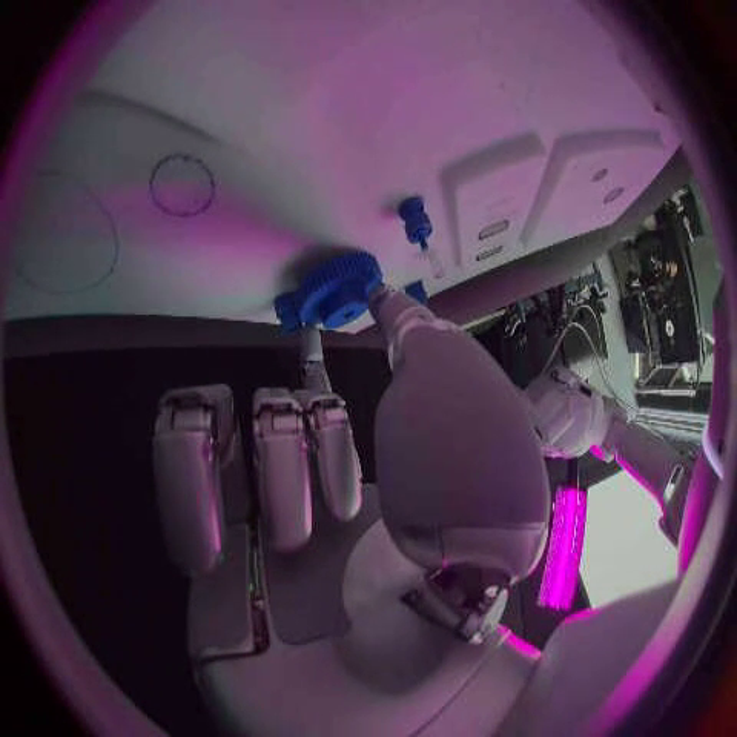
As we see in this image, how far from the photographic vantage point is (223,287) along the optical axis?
106 mm

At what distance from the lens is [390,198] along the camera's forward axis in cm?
8.9

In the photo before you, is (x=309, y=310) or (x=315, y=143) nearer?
(x=315, y=143)

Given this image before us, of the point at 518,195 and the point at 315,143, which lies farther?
the point at 518,195

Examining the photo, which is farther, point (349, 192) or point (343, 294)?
point (343, 294)

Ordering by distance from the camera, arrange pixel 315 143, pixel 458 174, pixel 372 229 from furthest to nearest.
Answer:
pixel 372 229 → pixel 458 174 → pixel 315 143

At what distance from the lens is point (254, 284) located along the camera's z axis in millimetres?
118

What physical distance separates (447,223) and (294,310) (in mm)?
115

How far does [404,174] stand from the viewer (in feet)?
0.25

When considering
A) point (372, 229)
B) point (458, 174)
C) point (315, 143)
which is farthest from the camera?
point (372, 229)

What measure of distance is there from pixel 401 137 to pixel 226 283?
0.357 feet

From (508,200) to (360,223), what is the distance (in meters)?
0.09

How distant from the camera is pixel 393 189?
0.08m

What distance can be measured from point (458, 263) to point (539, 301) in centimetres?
81.8

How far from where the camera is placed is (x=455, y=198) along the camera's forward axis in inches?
3.43

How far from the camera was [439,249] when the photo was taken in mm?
147

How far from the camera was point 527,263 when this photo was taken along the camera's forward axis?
215 millimetres

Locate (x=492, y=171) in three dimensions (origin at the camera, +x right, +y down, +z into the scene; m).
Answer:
(0.061, -0.075, 0.069)

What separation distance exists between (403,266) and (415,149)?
0.319ft

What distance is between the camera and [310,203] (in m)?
0.08

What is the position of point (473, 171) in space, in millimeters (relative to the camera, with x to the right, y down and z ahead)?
(52, -75, 72)

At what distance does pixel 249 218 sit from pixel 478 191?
0.11 m

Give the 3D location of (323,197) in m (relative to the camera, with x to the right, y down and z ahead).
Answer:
(-0.017, -0.060, 0.078)
